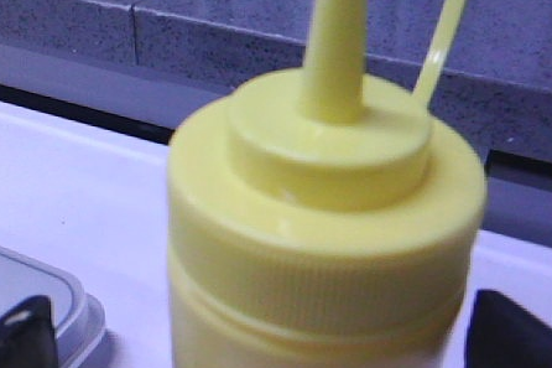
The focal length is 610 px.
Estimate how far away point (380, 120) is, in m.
0.106
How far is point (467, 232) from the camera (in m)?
0.104
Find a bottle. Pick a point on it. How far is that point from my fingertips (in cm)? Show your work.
Where the fingertips would meet: at (277, 339), depth ~ 11.7 cm
Bottle: at (328, 201), depth ~ 9.6 cm
Ahead = object depth - fingertip depth = 9.6 - 11.7 = -2.1 cm
Right of the fingertips ~ 0.7 cm
Down from the fingertips ~ -2.7 cm
Straight-line distance = sqrt(ahead**2 + right**2 + down**2) = sqrt((-2.1)**2 + 0.7**2 + (-2.7)**2) = 3.5 cm
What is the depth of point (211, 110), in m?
0.128
